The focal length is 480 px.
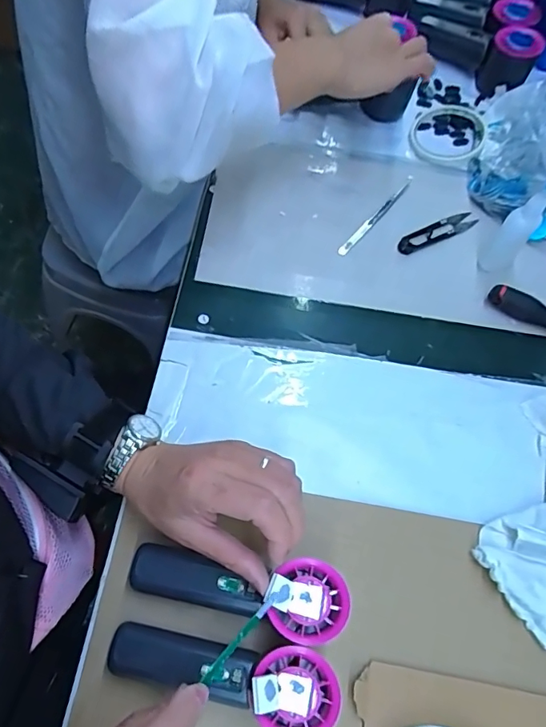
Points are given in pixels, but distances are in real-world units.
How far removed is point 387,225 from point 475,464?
0.907ft

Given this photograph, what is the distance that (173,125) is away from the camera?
15.62 inches

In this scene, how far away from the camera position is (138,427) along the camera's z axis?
35.8 cm

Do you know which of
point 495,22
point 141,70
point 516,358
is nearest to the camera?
point 141,70

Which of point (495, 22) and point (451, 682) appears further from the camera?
point (495, 22)

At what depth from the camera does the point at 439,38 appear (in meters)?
0.751

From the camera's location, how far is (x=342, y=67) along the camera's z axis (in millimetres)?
507

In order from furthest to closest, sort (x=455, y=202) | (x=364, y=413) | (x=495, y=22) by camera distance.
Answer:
1. (x=495, y=22)
2. (x=455, y=202)
3. (x=364, y=413)

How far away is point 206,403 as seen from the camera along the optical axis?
0.439 meters

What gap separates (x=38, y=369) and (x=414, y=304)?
371 mm

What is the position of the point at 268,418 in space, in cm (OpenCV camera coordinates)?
(-0.6, 5.5, 44.2)

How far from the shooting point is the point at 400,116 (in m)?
0.683

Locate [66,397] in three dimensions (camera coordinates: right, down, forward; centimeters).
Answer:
(-15.6, 2.8, 34.7)

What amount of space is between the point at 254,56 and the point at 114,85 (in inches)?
4.47

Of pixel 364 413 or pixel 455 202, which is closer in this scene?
pixel 364 413

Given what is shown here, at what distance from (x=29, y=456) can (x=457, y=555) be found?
1.179 ft

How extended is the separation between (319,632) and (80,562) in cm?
24.4

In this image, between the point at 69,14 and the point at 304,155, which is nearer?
the point at 69,14

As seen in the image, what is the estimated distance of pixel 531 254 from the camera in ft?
1.944

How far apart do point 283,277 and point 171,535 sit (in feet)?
0.981

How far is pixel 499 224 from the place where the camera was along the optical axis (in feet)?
1.928

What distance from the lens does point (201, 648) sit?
0.996ft

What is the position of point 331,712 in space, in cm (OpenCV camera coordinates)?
(3.7, 22.3, 28.1)
